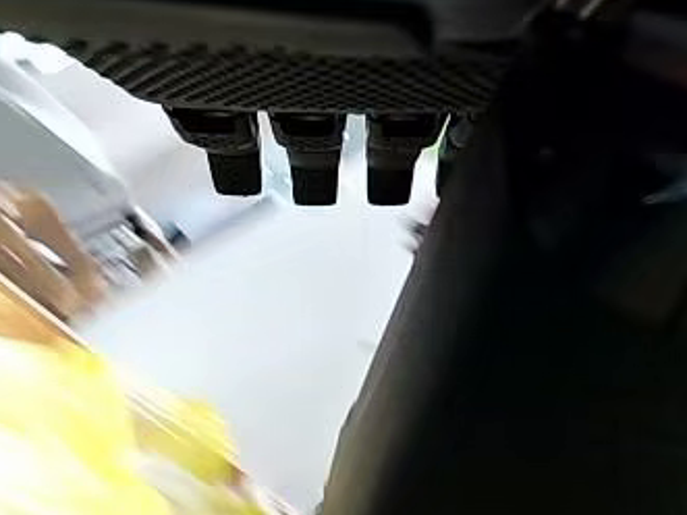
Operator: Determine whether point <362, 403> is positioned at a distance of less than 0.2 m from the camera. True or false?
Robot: true
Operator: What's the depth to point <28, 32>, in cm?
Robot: 7 cm
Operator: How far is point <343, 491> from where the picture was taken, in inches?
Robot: 3 in
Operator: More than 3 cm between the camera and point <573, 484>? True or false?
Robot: true
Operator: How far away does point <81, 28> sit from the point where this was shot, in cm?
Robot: 6 cm
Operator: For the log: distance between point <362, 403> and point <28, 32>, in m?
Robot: 0.05 m
